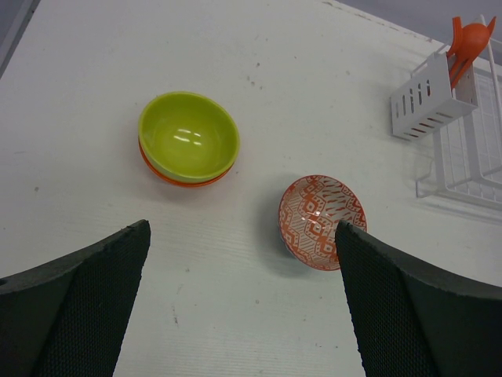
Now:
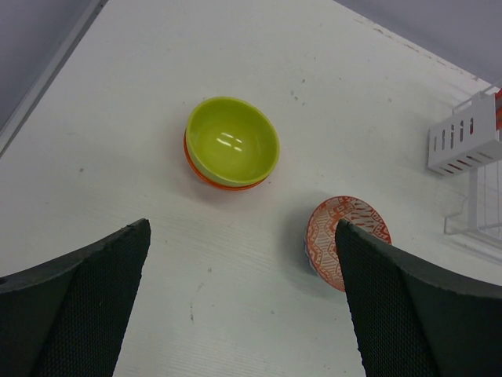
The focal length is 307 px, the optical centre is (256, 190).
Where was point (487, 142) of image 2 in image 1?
[444, 101]
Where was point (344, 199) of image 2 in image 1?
[312, 178]
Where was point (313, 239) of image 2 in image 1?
[288, 222]
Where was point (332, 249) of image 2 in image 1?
[309, 229]
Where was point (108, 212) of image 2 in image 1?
[72, 228]
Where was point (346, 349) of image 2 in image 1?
[335, 324]
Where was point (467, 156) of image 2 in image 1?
[428, 118]
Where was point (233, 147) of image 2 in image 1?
[192, 142]
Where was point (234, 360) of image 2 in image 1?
[224, 355]
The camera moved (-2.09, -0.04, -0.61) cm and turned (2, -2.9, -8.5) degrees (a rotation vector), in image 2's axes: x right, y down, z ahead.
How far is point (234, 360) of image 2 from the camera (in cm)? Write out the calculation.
Match in image 1: (224, 355)
Lens distortion: small
Corrected for the turn = (224, 355) rotated by (-2, 2.9, 8.5) degrees = (214, 362)
Disparity in x = 214 − 234 = -20 px
Pixels from centre = 214 − 256 = -42 px
Depth = (focal length × move right − pixels from centre × move ahead) ÷ disparity = (307 × (-2.09) − (-42) × (-0.61)) ÷ (-20) = (-641.63 − 25.62) ÷ (-20) = -667.25 ÷ (-20) = 33.4 cm
